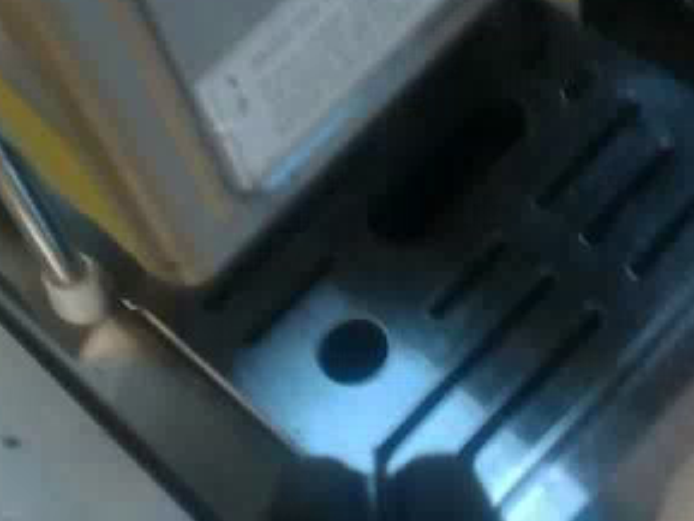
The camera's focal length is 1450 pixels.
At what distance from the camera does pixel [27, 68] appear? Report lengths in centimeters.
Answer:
16.0 cm
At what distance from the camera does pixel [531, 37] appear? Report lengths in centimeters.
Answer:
40.9 cm
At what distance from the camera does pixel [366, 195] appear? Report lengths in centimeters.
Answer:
39.4 cm
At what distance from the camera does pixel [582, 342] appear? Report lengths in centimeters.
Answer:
36.5 cm
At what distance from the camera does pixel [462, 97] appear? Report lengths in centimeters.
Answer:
40.4 cm
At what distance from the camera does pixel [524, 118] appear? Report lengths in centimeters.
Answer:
39.8 cm
